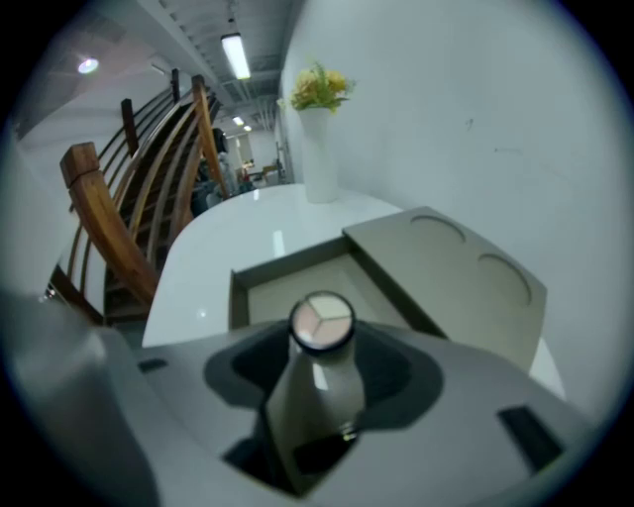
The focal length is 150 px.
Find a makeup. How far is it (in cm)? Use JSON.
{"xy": [320, 329], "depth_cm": 8.8}
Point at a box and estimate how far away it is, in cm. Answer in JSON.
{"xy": [282, 293], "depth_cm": 17.4}
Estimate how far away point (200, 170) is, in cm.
190.0
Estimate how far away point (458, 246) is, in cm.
14.9
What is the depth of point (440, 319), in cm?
8.8
